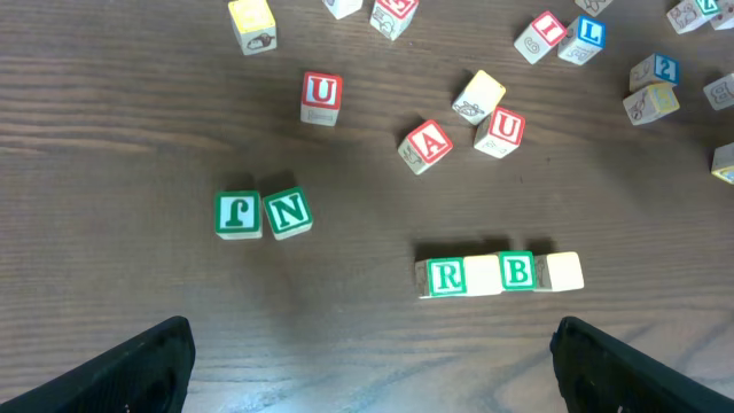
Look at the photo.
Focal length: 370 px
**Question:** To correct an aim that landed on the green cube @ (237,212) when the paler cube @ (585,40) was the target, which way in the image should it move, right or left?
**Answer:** Right

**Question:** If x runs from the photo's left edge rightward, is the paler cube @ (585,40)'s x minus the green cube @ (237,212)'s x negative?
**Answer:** No

